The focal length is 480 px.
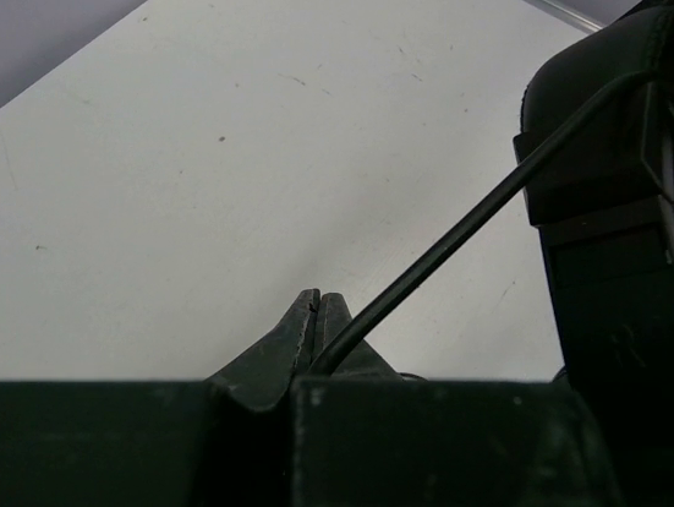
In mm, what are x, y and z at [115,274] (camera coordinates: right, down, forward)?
(-208, 20, 450)

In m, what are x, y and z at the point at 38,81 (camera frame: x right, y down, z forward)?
(-0.337, -0.194, 0.537)

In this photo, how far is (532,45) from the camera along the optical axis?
22.15 inches

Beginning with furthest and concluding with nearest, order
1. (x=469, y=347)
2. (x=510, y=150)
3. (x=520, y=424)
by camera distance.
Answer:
(x=510, y=150)
(x=469, y=347)
(x=520, y=424)

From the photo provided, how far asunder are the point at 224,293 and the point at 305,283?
75 millimetres

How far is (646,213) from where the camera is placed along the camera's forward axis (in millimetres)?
88

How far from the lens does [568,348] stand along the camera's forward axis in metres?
0.096

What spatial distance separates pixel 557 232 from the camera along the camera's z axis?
9.9 centimetres

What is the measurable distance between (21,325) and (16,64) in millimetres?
293

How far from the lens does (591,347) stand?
0.307ft

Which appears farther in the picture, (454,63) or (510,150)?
(454,63)

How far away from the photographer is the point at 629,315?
0.089m

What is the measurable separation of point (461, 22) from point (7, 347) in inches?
23.35

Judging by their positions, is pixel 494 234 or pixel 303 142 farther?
pixel 303 142

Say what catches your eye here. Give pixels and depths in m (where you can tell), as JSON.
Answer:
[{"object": "headset", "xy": [604, 159], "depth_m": 0.091}, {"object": "thin black cord", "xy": [471, 227]}]

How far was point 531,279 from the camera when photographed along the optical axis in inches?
17.79

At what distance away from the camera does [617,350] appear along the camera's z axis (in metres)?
0.091
